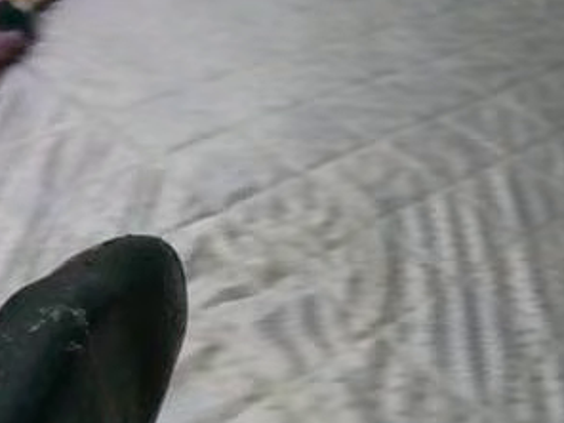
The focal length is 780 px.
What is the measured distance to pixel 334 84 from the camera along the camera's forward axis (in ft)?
2.822

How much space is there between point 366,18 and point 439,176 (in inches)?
14.05

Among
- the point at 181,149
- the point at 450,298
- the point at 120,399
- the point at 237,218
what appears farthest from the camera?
the point at 181,149

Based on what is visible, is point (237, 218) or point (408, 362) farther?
point (237, 218)

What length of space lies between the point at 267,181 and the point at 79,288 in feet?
2.069

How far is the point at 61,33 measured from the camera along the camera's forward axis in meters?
0.920

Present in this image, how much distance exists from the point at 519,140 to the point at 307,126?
8.71 inches

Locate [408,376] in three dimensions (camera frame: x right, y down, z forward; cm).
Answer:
(8.9, 11.5, 53.1)

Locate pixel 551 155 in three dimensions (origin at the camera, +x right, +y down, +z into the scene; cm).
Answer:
(27.7, -5.8, 77.1)

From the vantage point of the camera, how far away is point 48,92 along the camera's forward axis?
81.6 centimetres

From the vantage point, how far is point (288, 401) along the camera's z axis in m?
0.513

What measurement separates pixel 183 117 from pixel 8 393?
73.9 cm

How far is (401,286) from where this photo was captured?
23.79 inches

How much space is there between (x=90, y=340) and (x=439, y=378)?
19.06 inches

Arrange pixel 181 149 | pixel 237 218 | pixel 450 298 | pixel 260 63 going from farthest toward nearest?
pixel 260 63, pixel 181 149, pixel 237 218, pixel 450 298

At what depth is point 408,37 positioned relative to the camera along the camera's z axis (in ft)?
3.189

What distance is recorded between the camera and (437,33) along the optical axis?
3.245 ft

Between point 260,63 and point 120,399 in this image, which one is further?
point 260,63

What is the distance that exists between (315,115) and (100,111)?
8.34 inches

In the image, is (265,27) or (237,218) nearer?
(237,218)

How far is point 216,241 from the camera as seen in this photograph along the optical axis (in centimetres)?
64.1

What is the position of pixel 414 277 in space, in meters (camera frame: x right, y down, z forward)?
(0.107, 0.053, 0.613)

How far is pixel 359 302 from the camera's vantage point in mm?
589
